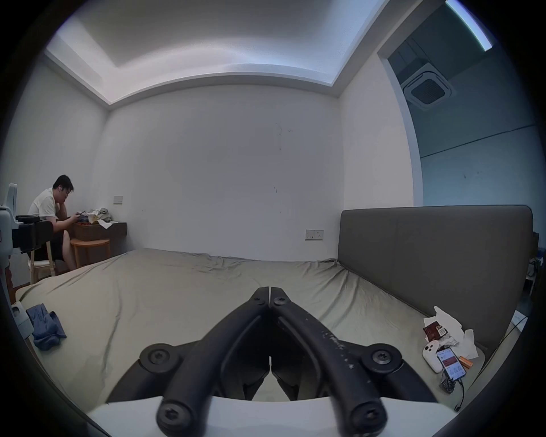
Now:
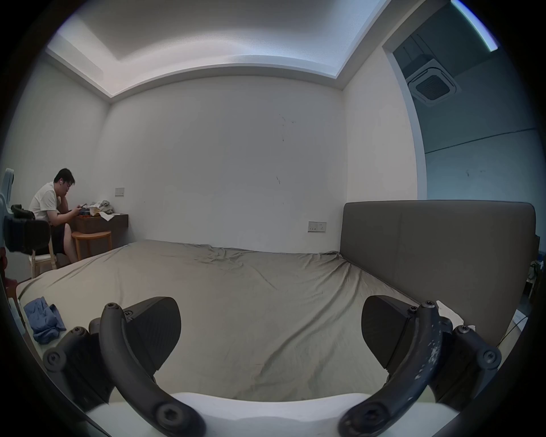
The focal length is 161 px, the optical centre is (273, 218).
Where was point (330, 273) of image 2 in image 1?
[328, 281]
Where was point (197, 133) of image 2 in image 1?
[195, 142]
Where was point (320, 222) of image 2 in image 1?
[318, 230]
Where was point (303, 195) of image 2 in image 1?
[300, 203]
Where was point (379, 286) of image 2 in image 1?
[376, 293]
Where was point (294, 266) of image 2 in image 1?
[291, 275]
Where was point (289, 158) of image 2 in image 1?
[286, 167]
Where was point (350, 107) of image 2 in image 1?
[346, 115]
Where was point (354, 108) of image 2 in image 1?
[350, 115]
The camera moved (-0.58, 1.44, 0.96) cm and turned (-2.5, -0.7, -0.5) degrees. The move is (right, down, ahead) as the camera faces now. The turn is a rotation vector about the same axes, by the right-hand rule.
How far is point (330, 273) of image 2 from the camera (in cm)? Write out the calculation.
Match in image 1: (328, 281)
Lens distortion: small
With the camera's turn undone = (328, 281) rotated by (2.5, 0.7, 0.5) degrees = (329, 274)
Parallax in x = 329 − 330 = -1 px, too small to triangulate
Depth by eye ≈ 97.4 cm
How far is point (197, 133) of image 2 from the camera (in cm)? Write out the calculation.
Match in image 1: (195, 142)
Lens distortion: too large to triangulate
Depth by eye ≈ 130.7 cm
